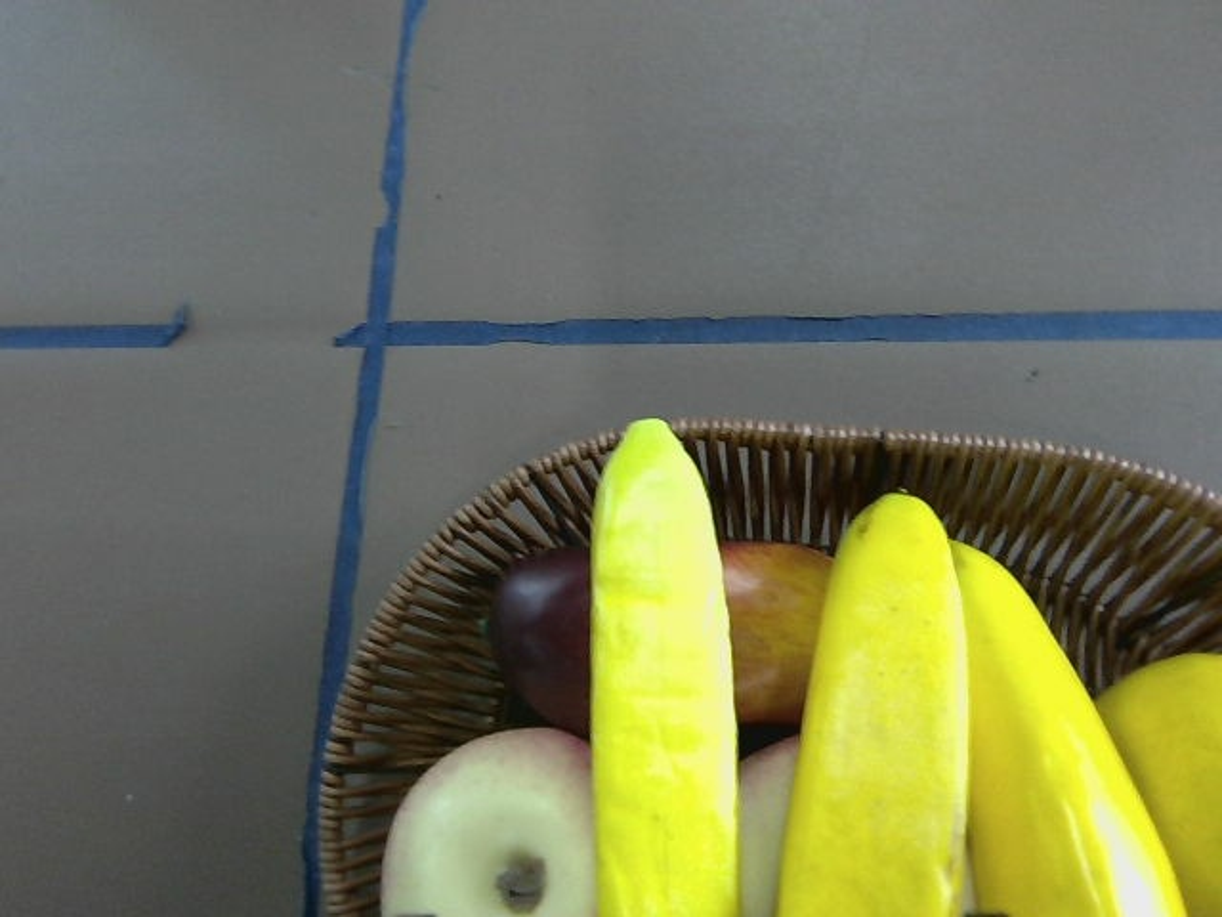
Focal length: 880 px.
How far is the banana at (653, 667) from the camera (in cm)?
20.6
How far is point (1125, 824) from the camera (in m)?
0.194
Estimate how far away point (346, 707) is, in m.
0.279
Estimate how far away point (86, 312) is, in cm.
37.9
